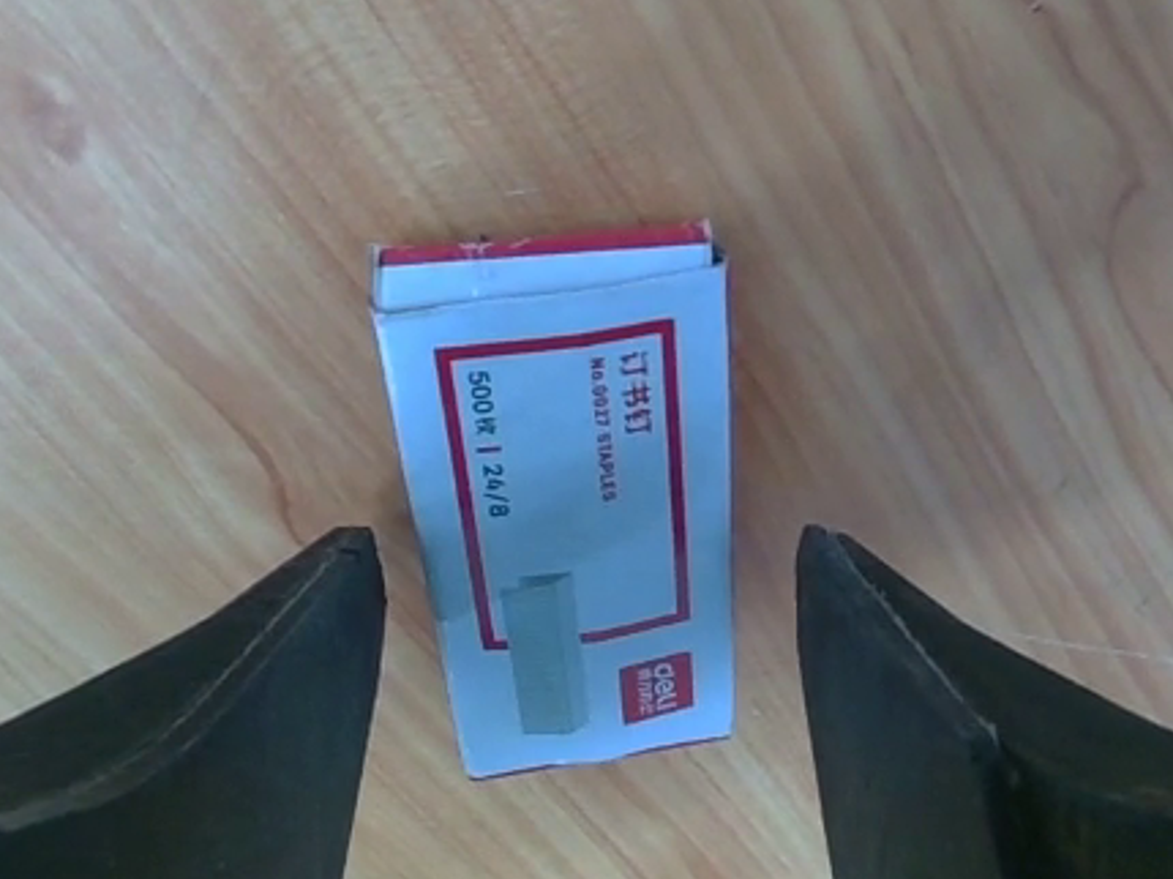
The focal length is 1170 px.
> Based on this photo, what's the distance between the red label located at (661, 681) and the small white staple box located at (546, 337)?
5.3 centimetres
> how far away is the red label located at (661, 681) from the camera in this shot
15.7 centimetres
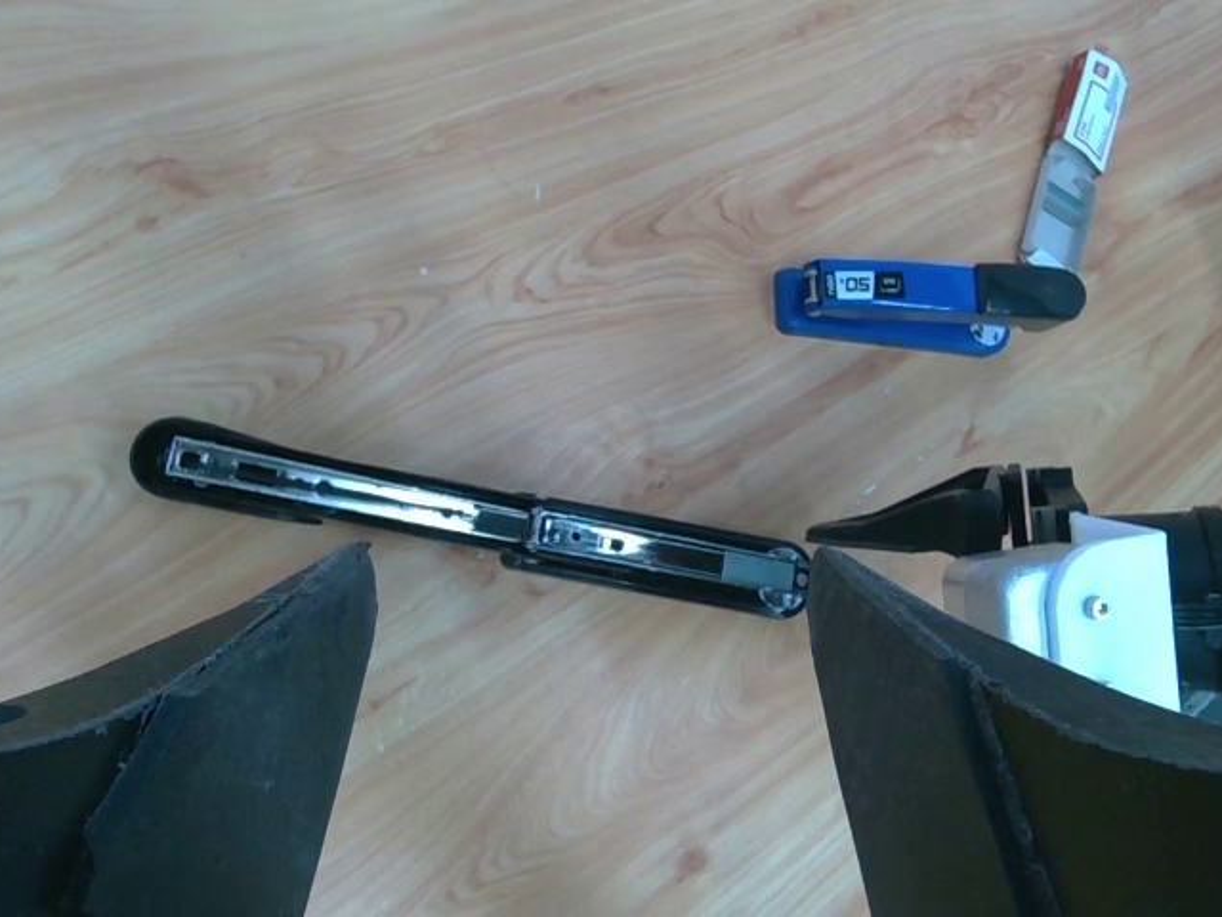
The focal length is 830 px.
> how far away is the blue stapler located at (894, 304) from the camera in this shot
38.5 centimetres
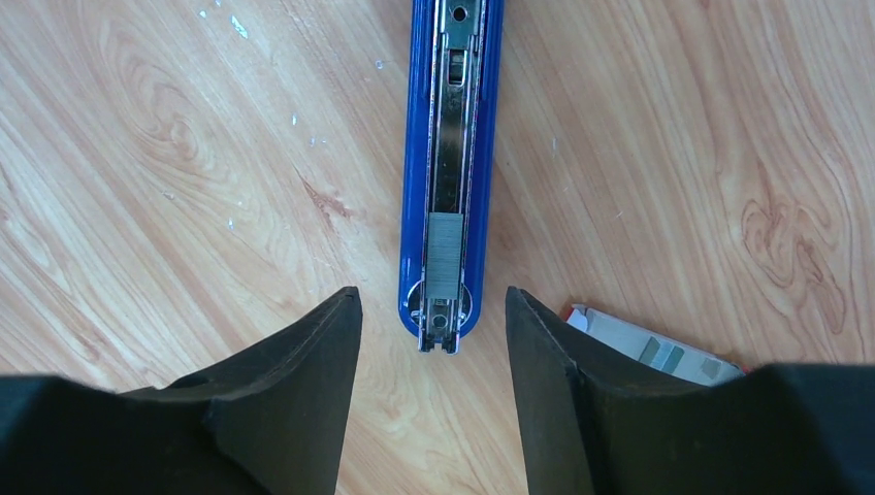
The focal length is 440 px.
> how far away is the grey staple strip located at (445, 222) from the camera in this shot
16.0 centimetres
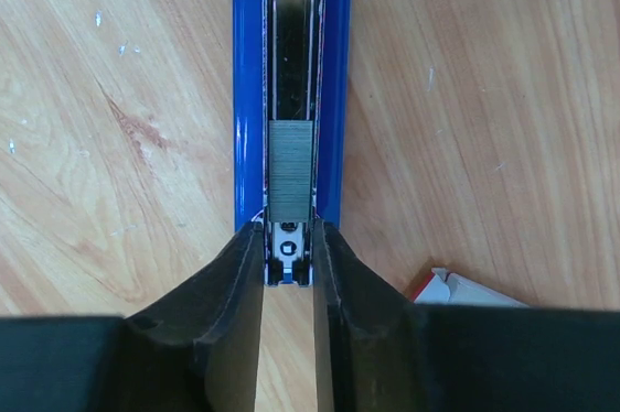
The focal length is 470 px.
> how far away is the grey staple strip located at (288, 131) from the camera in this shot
12.8 centimetres
